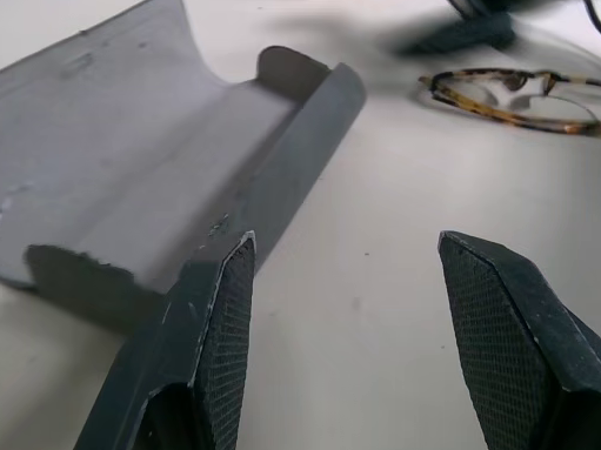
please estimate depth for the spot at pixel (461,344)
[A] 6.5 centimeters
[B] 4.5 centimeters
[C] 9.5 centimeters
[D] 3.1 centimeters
C
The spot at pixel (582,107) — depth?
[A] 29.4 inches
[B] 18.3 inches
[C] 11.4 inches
C
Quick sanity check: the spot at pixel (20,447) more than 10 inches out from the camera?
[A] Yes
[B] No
B
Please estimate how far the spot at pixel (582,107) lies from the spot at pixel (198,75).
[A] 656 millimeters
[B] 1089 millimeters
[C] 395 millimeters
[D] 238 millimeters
D
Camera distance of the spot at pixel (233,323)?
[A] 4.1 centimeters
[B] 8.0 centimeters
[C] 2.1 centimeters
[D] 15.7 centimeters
B
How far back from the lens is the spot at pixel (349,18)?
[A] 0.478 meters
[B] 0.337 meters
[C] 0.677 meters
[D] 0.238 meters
B
